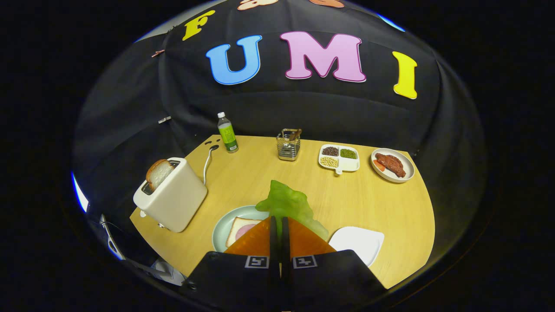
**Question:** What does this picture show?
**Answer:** It shows a wide-angle view of a gripper with a leafy green at its tips over a wooden table with a toaster, plates and other food items, in front of a black backdrop.

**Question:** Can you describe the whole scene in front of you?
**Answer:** I'm looking at a light wooden table set with food items, including a white toaster with bread in it, a bottle with a green label, a divided dish and plates. My gripper is at the bottom, with a piece of leafy green lettuce at its tips above a plate. Behind the table is a black cloth backdrop with large colourful letters on it.

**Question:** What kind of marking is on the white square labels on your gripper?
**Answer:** A black-and-white blocky marker pattern

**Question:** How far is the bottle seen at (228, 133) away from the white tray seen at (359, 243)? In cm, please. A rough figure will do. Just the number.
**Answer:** 67

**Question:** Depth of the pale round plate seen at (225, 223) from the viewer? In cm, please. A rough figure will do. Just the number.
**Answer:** 33

